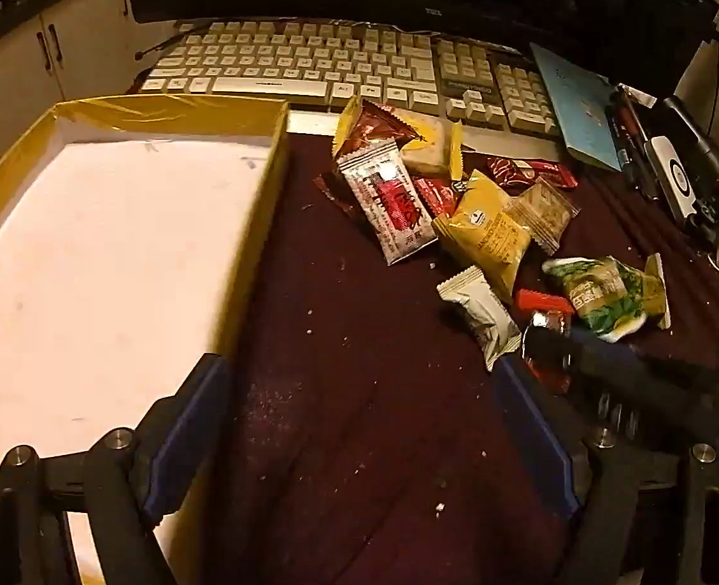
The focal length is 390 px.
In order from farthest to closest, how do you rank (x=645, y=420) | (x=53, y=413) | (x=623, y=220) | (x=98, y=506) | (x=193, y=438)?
(x=623, y=220) > (x=53, y=413) > (x=645, y=420) > (x=193, y=438) > (x=98, y=506)

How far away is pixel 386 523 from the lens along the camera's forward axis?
5.93 inches

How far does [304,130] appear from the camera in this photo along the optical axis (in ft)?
0.98

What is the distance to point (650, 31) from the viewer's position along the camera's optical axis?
0.905 feet

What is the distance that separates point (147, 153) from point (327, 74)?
16.9cm

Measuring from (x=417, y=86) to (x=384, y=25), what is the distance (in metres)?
0.11

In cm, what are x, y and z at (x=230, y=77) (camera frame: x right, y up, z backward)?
(-11.7, 18.9, -30.1)

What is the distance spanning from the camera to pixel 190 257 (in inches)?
8.55

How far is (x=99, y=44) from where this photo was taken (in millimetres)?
901

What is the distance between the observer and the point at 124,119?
0.26 meters

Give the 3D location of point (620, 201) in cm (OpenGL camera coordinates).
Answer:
(22.8, 7.4, -28.2)

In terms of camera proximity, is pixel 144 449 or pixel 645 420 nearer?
pixel 144 449

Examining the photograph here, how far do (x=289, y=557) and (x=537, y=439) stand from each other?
11.9 cm

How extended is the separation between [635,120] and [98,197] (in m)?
0.49

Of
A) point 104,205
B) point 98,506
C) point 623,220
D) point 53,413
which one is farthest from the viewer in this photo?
point 623,220

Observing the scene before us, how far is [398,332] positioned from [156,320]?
130mm

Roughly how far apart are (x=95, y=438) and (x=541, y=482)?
0.19 m

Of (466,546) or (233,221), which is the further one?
(233,221)

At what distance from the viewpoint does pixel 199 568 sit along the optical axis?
126mm

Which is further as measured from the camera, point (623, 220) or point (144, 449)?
point (623, 220)

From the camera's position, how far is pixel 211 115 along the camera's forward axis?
0.26m

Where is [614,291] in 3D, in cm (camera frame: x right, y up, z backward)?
(15.0, -0.3, -19.7)

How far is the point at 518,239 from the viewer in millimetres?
213
